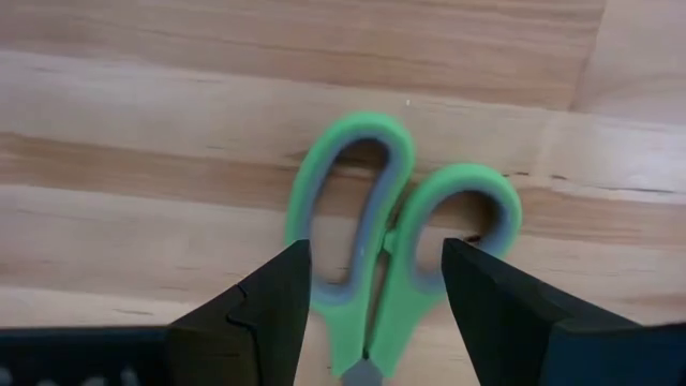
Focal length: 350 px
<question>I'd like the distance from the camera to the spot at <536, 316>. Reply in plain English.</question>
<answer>From where the picture was taken, the spot at <536, 316> is about 6.1 cm away.</answer>
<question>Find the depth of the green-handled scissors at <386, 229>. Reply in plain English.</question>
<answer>Looking through the camera, the green-handled scissors at <386, 229> is about 12.2 cm away.</answer>
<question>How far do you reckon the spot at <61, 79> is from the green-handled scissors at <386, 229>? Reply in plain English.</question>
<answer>The real-world distance between the spot at <61, 79> and the green-handled scissors at <386, 229> is approximately 11.4 cm.</answer>
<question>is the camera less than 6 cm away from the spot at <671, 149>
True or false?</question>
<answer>False.</answer>
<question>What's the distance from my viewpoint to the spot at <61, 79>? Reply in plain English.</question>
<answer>The camera sees the spot at <61, 79> at a depth of 10.6 cm.</answer>
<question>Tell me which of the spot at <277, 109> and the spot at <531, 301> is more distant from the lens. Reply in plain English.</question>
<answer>In terms of distance to the camera, between the spot at <277, 109> and the spot at <531, 301> the larger belongs to the spot at <277, 109>.</answer>
